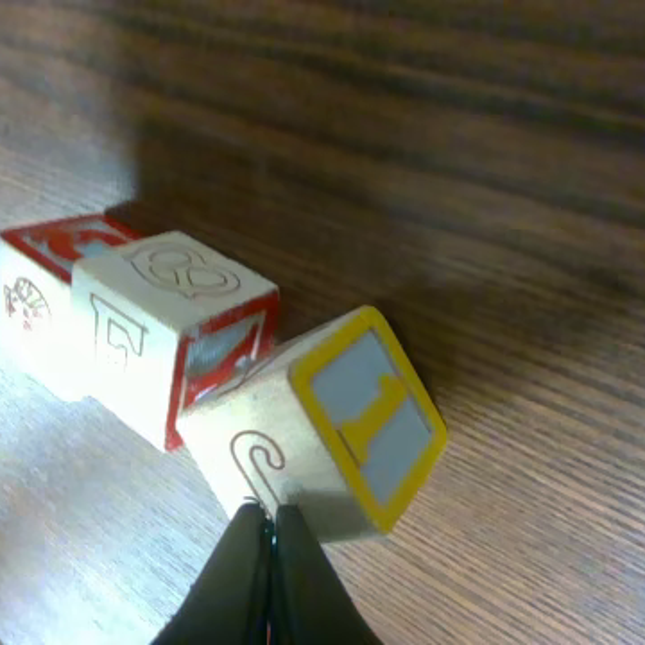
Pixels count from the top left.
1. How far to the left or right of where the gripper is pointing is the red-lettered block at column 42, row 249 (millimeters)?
Probably 50 mm left.
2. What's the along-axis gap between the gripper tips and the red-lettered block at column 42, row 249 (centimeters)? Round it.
5 cm forward.
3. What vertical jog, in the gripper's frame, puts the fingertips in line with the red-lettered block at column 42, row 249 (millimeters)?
Move the gripper 32 mm up.
